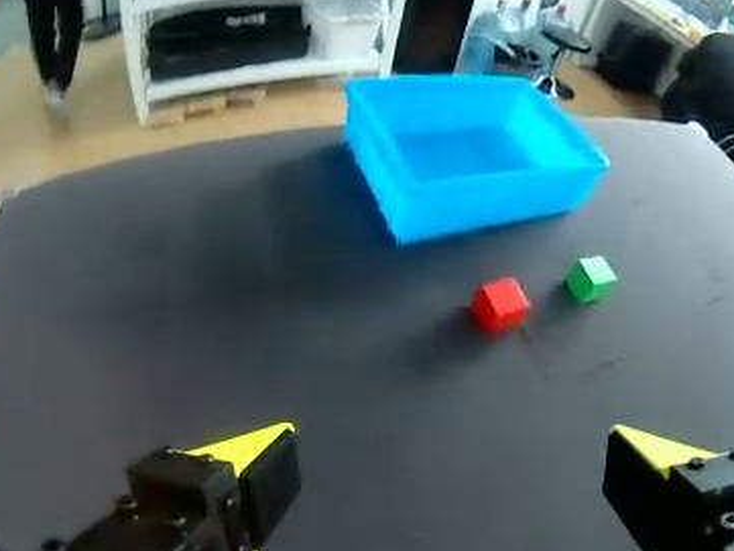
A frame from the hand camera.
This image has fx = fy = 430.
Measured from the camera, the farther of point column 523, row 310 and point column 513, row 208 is point column 513, row 208.
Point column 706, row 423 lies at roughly 10.8 inches from the camera.
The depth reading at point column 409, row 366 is 11.7 inches.
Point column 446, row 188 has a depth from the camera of 12.5 inches.
